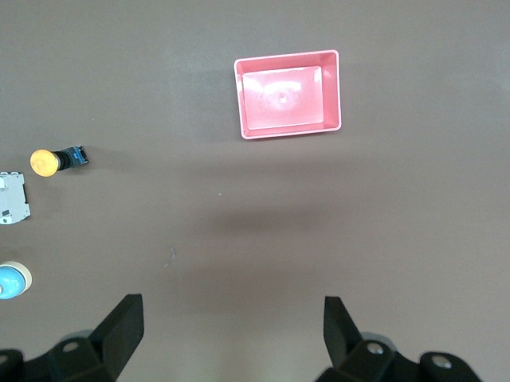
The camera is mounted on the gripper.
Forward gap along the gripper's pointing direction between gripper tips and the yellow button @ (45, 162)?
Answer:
Estimated 281 mm.
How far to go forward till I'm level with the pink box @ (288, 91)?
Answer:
Something like 354 mm.
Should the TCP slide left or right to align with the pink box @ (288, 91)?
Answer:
Easy: right.
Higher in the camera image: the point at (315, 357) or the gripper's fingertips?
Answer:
The gripper's fingertips are higher in the camera image.
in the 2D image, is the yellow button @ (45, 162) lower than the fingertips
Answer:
No.
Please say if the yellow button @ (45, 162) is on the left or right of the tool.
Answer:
Left, as far as I can tell.
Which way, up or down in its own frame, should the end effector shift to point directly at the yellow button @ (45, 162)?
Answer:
It's up.
